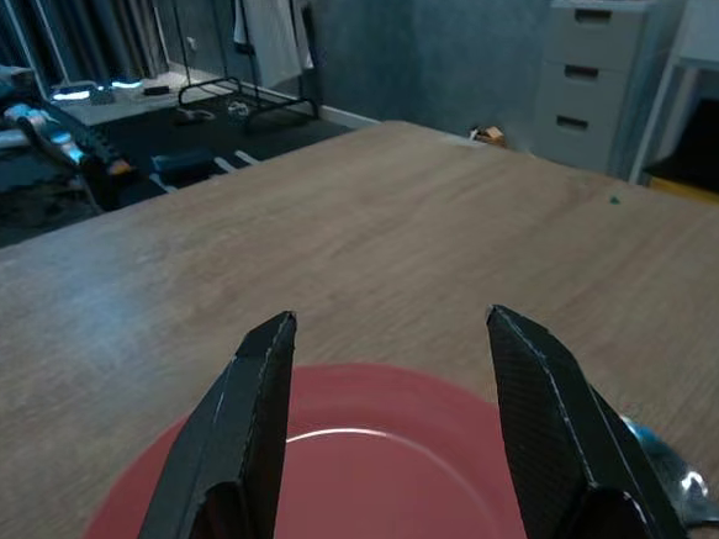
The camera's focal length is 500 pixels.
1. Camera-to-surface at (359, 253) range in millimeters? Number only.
408
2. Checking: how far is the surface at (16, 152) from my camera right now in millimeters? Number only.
1253
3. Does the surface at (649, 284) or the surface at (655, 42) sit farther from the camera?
surface at (655, 42)
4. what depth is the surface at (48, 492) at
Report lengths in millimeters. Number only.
236
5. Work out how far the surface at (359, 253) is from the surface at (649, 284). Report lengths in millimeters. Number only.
213
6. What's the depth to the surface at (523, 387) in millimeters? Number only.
89
